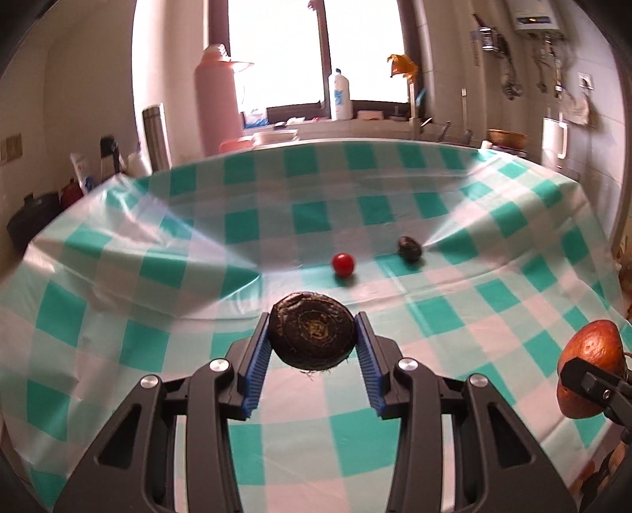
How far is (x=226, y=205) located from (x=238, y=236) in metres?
0.06

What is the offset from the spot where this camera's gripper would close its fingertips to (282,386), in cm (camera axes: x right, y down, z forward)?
(-2.9, 8.0, 6.6)

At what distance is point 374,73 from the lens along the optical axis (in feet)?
2.99

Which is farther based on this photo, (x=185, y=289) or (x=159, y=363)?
(x=185, y=289)

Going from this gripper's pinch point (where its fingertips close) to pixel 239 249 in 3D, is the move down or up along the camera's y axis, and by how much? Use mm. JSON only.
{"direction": "up", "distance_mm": 50}

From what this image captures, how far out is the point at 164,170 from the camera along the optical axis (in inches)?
15.50

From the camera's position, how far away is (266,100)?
37.54 inches

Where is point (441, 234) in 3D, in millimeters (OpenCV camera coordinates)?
(216, -44, 377)

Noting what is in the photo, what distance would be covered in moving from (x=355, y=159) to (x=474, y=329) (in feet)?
1.15

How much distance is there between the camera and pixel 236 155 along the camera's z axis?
1.327 feet

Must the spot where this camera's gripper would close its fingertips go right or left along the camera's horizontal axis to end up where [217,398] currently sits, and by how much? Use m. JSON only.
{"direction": "left", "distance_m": 0.029}

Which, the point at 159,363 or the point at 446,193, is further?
the point at 446,193

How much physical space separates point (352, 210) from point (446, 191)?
0.21m

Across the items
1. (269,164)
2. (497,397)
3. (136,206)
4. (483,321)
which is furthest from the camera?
(269,164)

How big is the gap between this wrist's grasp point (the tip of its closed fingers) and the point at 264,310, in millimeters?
171

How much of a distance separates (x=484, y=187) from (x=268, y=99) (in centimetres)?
100.4

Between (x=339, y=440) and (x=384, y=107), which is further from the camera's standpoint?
(x=384, y=107)

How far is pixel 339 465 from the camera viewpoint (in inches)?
5.15

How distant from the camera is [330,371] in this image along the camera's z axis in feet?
0.69

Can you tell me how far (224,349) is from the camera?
23.6 cm

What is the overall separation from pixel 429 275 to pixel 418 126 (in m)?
0.86

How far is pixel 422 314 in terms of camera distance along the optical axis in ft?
0.84

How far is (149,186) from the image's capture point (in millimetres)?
385

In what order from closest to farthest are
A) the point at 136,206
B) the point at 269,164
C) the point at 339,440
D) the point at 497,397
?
the point at 497,397 → the point at 339,440 → the point at 136,206 → the point at 269,164

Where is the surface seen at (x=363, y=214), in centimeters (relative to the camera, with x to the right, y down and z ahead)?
(8.3, -7.7, 40.1)

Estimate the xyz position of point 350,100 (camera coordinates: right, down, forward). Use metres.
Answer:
(0.159, -0.706, 0.901)

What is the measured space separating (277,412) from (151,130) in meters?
0.70
